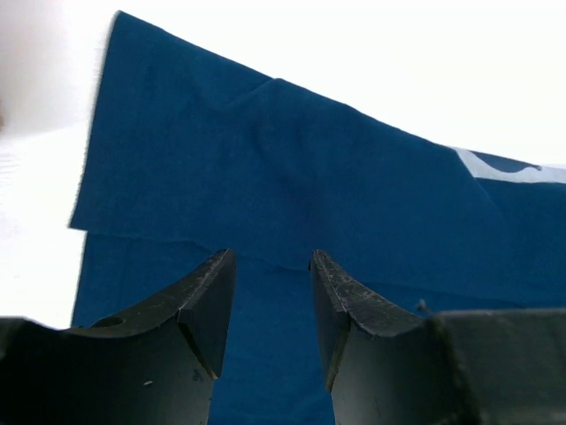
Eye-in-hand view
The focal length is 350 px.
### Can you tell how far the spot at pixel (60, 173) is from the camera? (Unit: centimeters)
The depth is 22.1 centimeters.

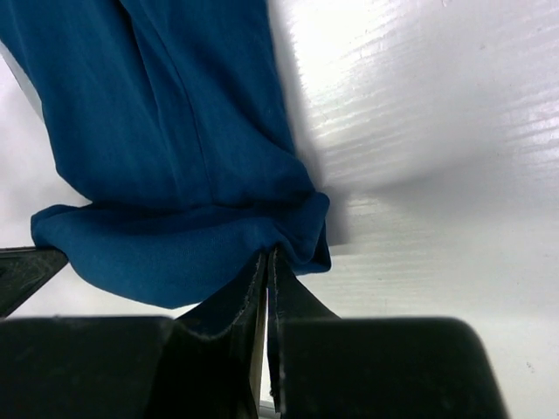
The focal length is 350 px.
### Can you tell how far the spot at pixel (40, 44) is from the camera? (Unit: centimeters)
The depth is 20.4 centimeters.

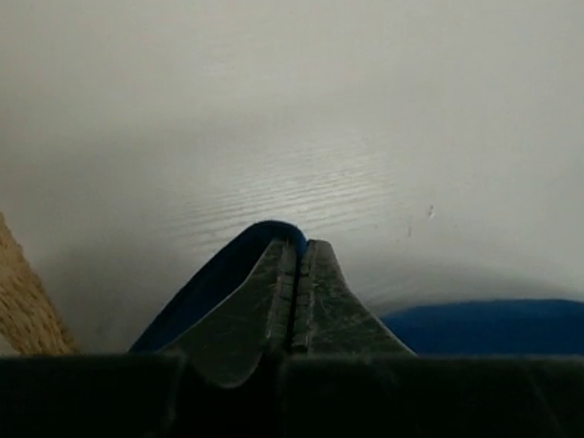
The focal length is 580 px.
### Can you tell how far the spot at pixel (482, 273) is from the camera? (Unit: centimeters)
The depth is 33.5 centimeters.

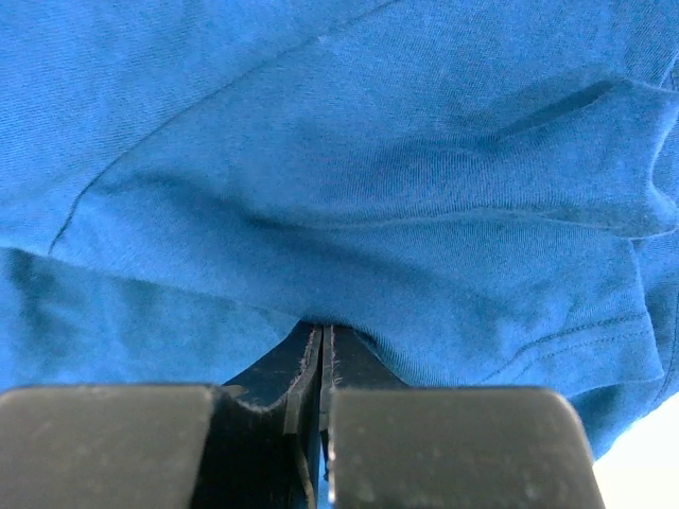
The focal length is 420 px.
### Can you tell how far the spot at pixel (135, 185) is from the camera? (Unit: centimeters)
The depth is 11.7 centimeters.

